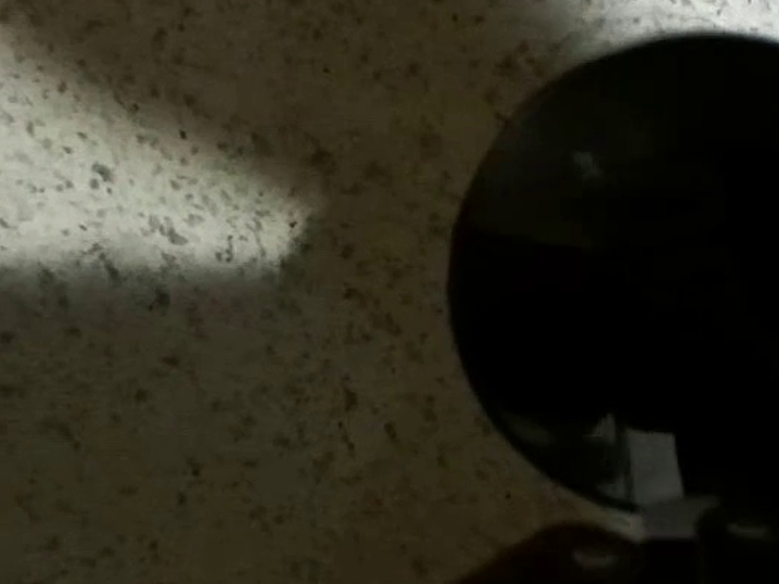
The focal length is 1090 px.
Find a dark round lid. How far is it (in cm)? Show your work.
Location: (703, 258)
Endpoints: (662, 39), (722, 399)
Span in pixels = √((722 − 662)² + (399 − 39)²) = 365 px
Real span ≈ 5.5 cm
Depth = focal length × real span / span in pixels = 1090 × 5.5 / 365 = 16.4 cm
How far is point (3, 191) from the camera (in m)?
0.39
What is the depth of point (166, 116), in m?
0.38
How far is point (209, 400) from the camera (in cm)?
40.8
